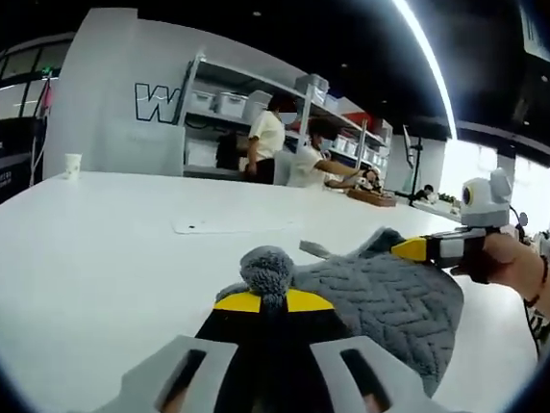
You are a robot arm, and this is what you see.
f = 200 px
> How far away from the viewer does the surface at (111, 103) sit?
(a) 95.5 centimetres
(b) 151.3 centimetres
b
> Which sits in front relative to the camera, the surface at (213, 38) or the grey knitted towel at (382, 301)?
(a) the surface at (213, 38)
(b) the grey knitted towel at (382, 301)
b
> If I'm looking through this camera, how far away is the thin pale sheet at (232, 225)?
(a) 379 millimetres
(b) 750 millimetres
a
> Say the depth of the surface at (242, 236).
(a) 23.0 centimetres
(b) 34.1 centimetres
b
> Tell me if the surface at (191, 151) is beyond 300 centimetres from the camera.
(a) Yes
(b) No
b
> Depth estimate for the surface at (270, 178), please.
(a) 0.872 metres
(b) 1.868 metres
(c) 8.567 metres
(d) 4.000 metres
b
